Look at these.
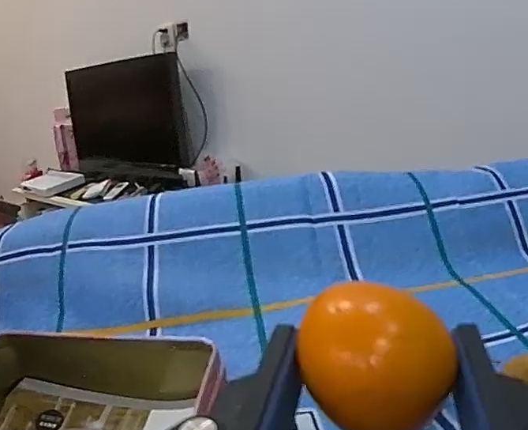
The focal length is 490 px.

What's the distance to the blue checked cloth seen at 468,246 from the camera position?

14.8 in

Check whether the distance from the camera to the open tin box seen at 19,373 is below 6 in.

no

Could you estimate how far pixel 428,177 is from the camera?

16.4 in

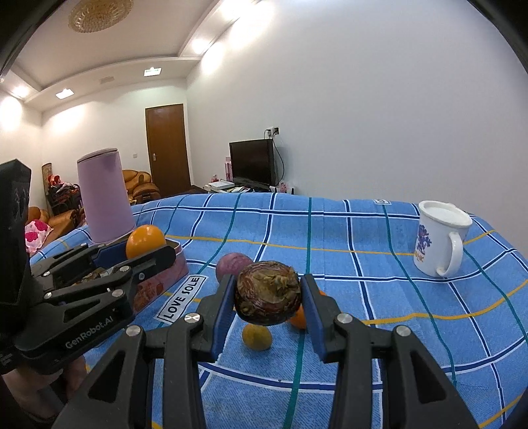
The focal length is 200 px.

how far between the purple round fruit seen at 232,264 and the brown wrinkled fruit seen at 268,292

5.3 in

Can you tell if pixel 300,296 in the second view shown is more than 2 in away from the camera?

yes

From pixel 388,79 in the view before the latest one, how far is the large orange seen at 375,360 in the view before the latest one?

55.4 in

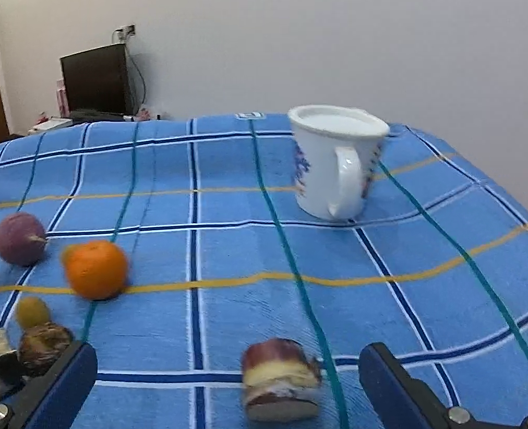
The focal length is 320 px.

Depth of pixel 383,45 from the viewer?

39.4 in

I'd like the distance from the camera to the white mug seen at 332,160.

11.0 in

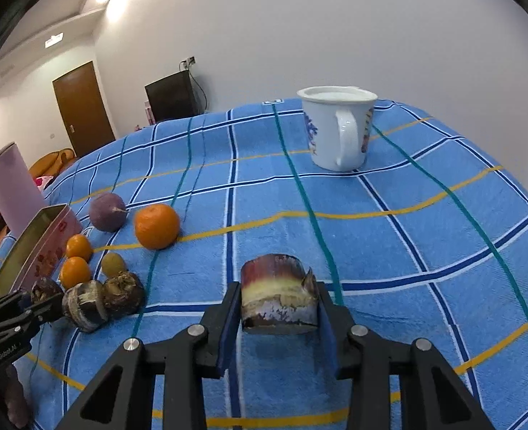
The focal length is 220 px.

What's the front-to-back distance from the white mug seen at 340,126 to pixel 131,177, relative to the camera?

5.7 in

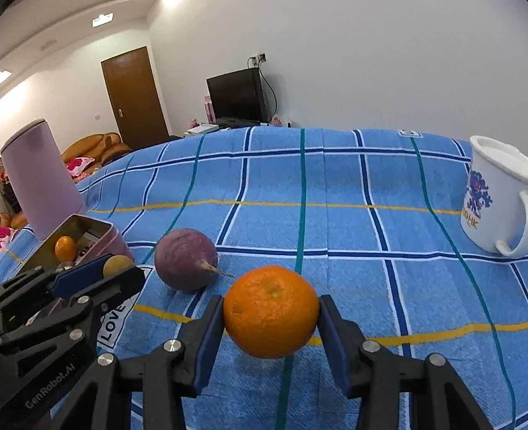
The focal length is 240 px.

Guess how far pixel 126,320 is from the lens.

6.3 in

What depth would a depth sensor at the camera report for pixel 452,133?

30.9 in

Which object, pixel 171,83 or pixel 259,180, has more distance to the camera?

pixel 171,83

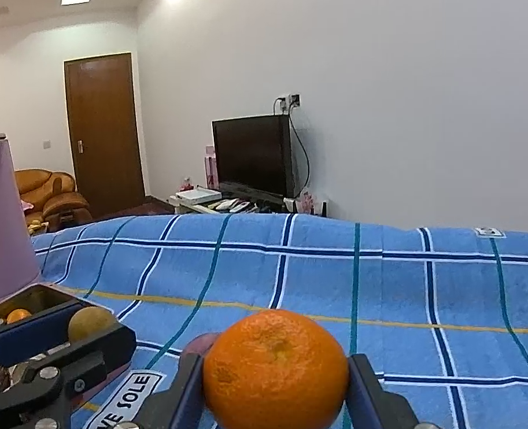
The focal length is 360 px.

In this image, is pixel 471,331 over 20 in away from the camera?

no

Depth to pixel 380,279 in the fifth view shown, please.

6.3 in

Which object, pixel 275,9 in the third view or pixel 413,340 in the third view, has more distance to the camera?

pixel 275,9 in the third view

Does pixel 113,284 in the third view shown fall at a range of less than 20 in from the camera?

yes

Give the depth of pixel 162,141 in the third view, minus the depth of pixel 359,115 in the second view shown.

-28.1 in

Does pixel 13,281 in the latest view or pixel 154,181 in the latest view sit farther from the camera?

pixel 154,181 in the latest view

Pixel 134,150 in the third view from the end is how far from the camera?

14.5 in

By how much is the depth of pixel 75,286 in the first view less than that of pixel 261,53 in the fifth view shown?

44.4 in

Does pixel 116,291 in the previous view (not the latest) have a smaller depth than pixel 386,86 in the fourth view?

yes

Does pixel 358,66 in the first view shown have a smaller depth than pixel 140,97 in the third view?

yes

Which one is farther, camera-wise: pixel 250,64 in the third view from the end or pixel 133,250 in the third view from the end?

pixel 250,64 in the third view from the end

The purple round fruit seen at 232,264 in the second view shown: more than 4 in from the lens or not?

yes

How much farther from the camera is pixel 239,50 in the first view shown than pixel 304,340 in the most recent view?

62.1 in

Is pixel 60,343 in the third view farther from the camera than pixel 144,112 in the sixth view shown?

no

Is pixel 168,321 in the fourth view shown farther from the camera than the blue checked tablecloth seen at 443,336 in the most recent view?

no

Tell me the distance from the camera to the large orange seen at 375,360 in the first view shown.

3.7 in

